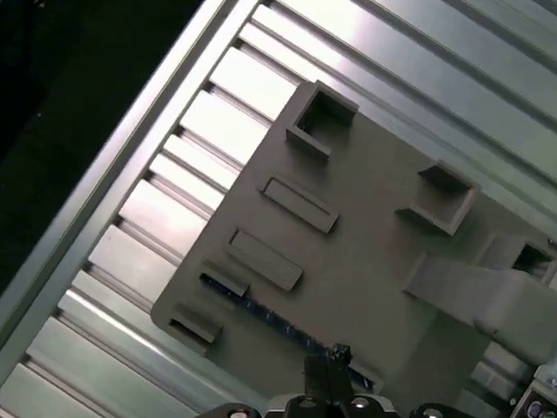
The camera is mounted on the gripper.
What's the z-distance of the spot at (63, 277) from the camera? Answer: ~12.1 in.
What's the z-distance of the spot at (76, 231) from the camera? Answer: ~12.3 in.
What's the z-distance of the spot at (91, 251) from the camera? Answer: ~12.2 in.
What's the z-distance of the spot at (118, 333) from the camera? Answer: ~12.0 in.
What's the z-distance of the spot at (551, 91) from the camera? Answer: ~11.8 in.
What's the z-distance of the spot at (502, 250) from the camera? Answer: ~10.6 in.
